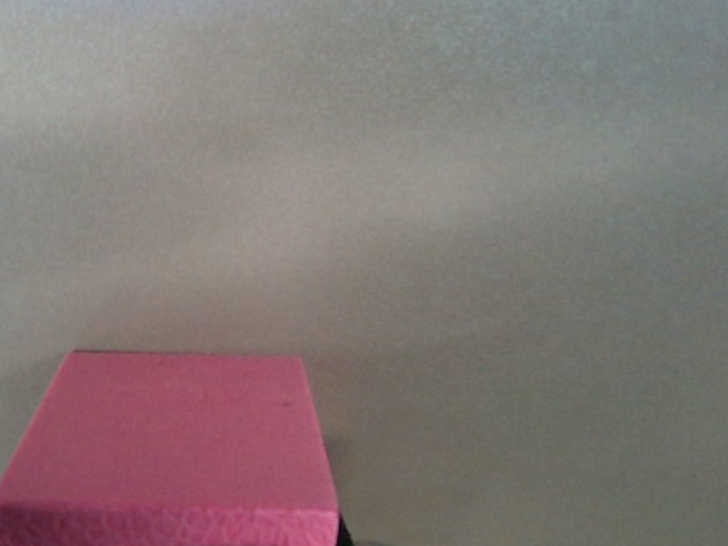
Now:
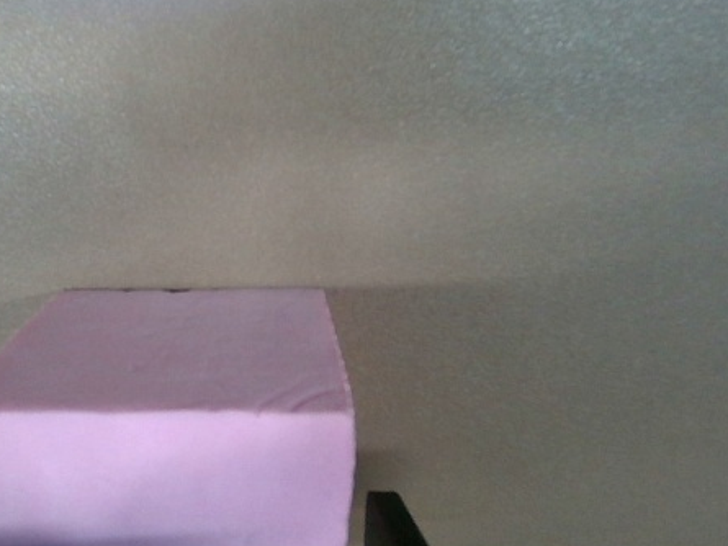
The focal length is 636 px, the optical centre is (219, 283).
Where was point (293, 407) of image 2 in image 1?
moved
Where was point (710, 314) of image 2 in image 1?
out of view
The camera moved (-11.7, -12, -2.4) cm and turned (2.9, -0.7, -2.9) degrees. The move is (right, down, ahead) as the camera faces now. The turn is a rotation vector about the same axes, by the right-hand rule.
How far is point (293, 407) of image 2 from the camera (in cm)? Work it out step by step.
Same point in image 1: it moved, so can't triangulate
Depth ≈ 9.3 cm
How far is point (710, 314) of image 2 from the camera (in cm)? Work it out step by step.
Same point in image 1: out of view, so can't triangulate
Depth ≈ 14.1 cm
